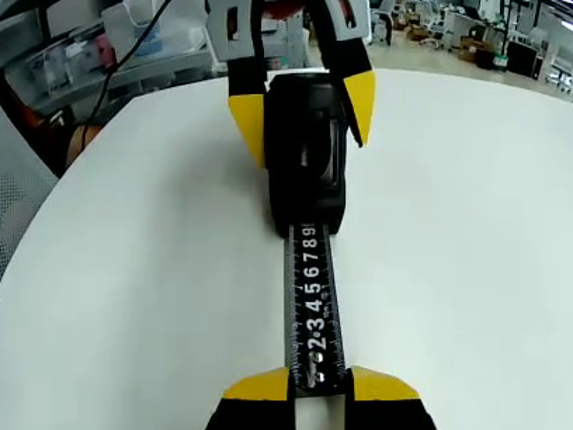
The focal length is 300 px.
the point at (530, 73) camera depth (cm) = 309.2
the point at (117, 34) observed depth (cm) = 77.3
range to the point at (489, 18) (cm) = 314.1
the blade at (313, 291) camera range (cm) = 13.8
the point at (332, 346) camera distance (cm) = 11.8
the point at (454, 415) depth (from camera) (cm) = 9.7
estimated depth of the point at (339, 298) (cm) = 15.1
